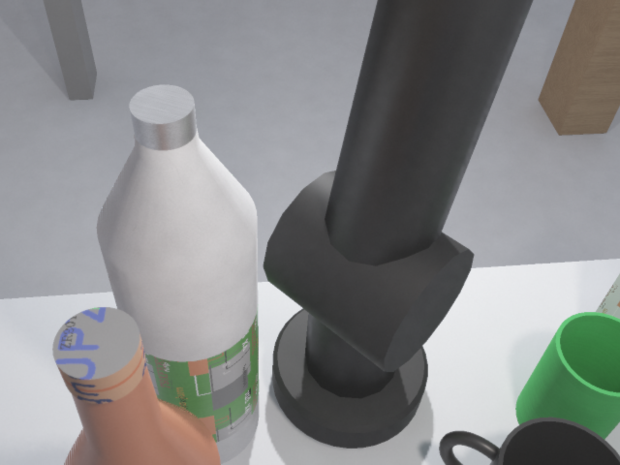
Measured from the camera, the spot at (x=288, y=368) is 531 mm away.
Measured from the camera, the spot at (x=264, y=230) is 1496 mm away.
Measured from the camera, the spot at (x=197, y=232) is 331 mm away.
